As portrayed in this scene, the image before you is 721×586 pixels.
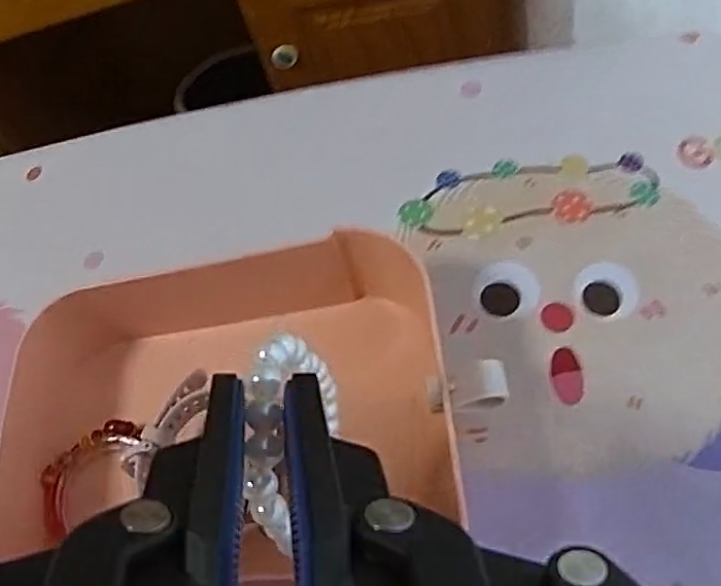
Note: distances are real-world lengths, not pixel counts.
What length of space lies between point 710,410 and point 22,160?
17.52 inches

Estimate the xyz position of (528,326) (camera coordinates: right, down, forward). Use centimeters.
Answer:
(7.1, 1.5, 26.0)

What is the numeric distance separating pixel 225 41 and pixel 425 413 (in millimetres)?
1142

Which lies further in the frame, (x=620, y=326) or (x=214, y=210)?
(x=214, y=210)

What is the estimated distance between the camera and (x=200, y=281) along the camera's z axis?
0.258m

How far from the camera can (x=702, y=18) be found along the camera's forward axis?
35.7 cm

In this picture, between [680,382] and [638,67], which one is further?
[638,67]

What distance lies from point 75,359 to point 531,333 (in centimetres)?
20.4

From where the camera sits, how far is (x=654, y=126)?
0.305m

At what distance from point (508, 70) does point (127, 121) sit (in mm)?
1174

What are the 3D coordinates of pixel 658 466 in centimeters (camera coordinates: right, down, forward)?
(11.5, 6.7, 21.6)

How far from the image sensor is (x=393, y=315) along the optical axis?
0.885 ft

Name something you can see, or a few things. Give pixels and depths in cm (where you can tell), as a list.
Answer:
- tray (404, 332): 26.5 cm
- white pearl bracelet (283, 373)
- white band (183, 399)
- red bead bracelet (90, 444)

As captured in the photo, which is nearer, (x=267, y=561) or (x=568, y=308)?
(x=267, y=561)

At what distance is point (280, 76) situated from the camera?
0.837 meters

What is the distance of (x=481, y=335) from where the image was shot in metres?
0.262

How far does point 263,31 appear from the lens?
77.3cm

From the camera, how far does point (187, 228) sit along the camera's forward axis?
1.076 feet
